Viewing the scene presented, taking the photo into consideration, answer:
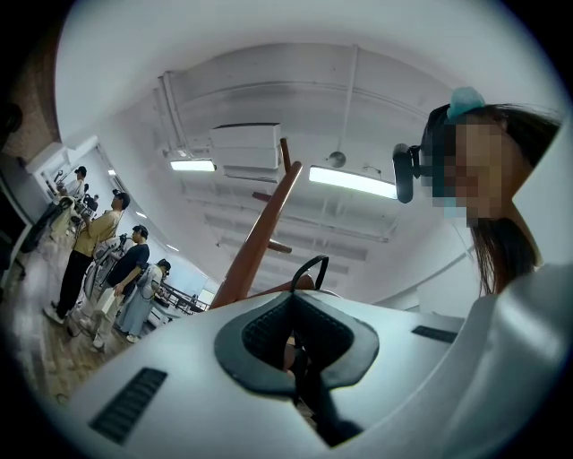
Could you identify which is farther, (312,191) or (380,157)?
(312,191)

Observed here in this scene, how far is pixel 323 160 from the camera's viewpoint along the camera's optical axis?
186.7 centimetres

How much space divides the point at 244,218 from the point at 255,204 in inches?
28.97

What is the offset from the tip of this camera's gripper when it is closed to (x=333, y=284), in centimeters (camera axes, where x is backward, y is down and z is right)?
(-464.3, 210.9, 174.6)

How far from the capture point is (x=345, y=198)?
2300 millimetres

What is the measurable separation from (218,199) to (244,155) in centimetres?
201.5

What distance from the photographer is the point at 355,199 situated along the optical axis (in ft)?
7.357

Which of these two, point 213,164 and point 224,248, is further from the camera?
point 224,248

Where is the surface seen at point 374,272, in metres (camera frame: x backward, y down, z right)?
(-3.051, 1.150, 2.264)

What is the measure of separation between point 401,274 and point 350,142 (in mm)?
2498

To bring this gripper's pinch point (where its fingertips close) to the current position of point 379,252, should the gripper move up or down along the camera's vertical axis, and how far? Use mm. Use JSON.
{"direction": "down", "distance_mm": 584}

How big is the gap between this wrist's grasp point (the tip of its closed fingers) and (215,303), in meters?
0.100

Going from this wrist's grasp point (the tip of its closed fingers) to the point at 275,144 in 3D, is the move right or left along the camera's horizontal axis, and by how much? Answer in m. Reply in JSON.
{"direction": "left", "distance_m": 0.142}

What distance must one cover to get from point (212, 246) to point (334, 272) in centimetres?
457.4

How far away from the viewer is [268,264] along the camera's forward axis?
5.201m

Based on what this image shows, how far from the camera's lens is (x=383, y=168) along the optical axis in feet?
5.380

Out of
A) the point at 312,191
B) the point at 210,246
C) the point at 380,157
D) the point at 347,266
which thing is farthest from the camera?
the point at 210,246

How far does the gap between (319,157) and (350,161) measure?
465mm

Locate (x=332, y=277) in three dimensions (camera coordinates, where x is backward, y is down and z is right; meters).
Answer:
(-4.456, 1.751, 1.594)

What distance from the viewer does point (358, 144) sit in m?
1.532

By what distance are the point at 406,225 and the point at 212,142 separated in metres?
3.656

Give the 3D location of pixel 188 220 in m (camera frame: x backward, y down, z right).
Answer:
(-3.647, -0.211, -3.070)

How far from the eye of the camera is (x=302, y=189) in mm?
2391

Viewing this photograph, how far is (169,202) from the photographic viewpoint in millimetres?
2899

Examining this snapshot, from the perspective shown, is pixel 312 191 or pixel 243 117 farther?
pixel 312 191

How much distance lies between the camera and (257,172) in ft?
5.634

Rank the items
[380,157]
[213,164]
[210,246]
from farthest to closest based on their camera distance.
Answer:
[210,246], [213,164], [380,157]
